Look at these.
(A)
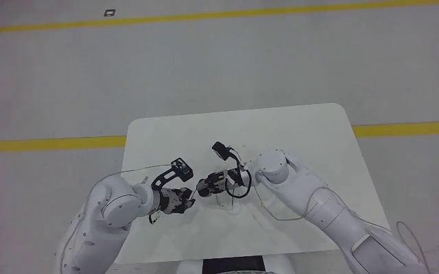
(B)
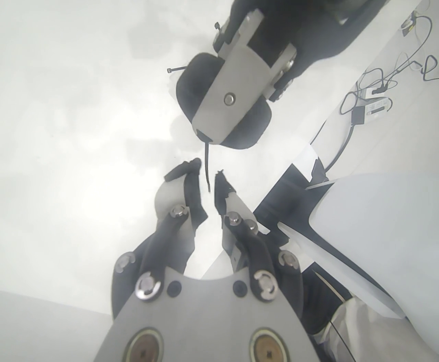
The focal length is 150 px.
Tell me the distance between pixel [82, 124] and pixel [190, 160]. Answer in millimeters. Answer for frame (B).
153
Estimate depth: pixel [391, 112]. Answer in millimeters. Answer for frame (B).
1267
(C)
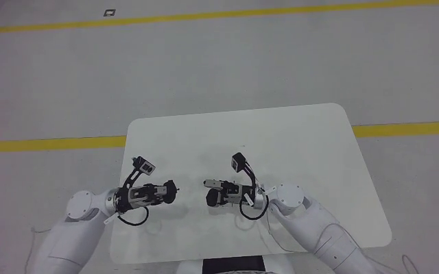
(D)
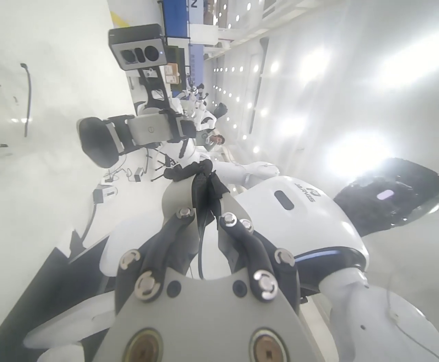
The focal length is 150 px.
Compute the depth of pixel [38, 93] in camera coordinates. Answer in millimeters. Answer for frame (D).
256
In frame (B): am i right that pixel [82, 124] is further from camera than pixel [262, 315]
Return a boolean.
true
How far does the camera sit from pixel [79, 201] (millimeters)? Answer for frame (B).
232
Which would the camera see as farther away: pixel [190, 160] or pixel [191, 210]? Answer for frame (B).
pixel [190, 160]
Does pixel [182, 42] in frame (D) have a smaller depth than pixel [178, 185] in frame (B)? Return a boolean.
false
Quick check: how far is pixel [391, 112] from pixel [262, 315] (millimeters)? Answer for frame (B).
2007
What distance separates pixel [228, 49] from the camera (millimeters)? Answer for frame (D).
5809
